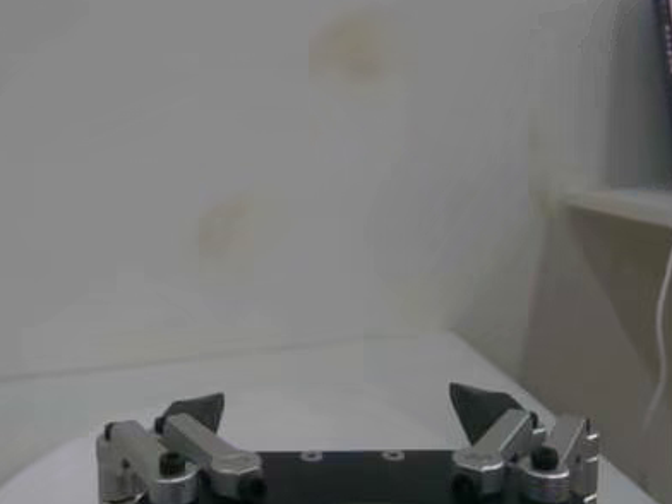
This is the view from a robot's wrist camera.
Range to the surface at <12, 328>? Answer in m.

0.567 meters

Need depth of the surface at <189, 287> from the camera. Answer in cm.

59.7 centimeters

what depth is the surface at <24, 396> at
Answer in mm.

537 millimeters

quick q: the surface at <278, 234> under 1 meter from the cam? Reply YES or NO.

YES

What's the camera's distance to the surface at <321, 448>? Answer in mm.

439 millimeters

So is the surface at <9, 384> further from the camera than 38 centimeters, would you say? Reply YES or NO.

YES

